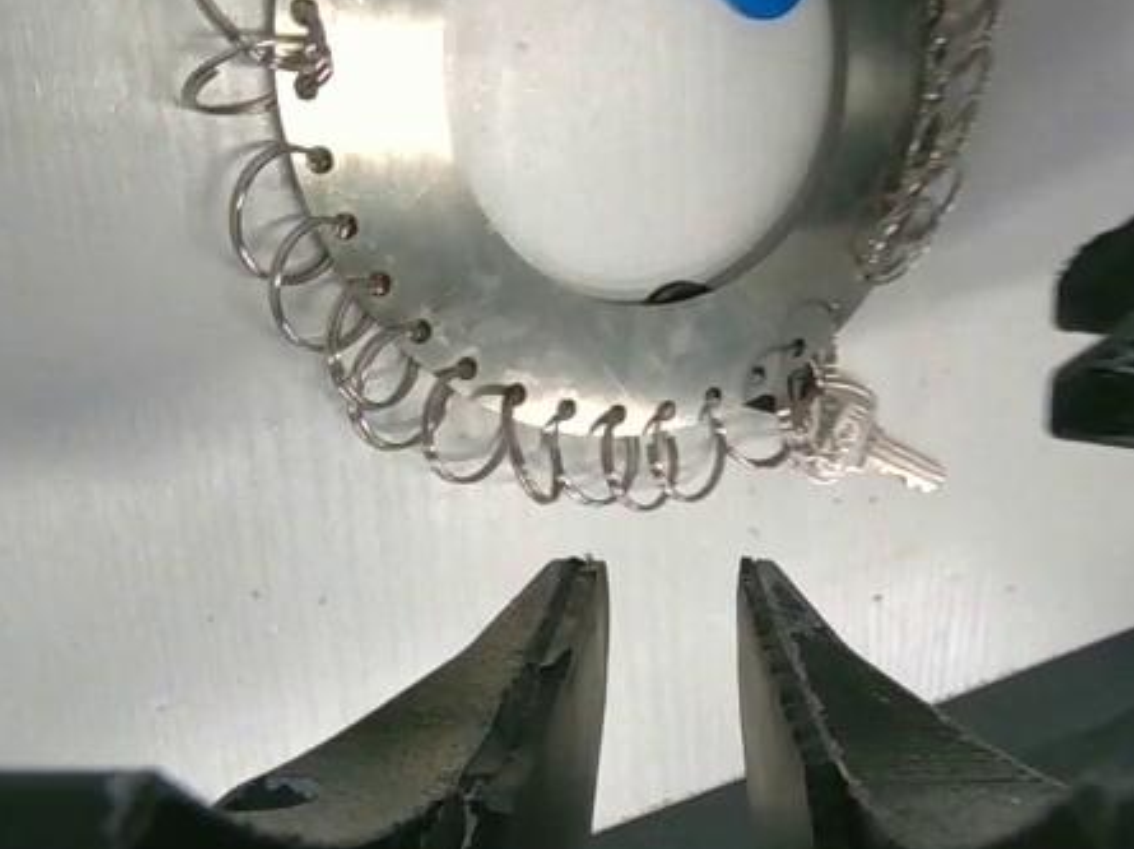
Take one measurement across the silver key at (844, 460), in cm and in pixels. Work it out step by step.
True size ≈ 2.0 cm
Opposite edges: (820, 483), (880, 428)
Size in pixels = √((880 − 820)² + (483 − 428)²) = 81 px
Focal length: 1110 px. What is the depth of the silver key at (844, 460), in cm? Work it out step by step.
Distance from the camera = focal length × true size / size in pixels = 1110 × 2.0 / 81 = 27.4 cm
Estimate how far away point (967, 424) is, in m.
0.290
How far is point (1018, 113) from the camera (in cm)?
26.3
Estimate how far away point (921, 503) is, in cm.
29.0
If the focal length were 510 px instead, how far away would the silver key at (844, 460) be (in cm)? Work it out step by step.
Distance from the camera = focal length × true size / size in pixels = 510 × 2.0 / 81 = 12.6 cm
